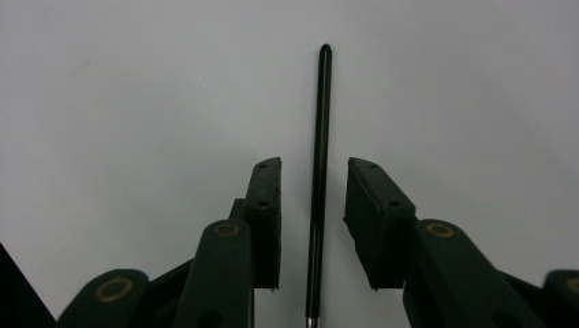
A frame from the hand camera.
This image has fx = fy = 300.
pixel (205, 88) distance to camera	13.2 cm
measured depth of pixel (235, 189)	12.9 cm
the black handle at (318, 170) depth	12.9 cm
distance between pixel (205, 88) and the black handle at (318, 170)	6.2 cm
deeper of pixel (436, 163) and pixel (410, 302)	Pixel (436, 163)
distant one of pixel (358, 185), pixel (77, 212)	Pixel (77, 212)
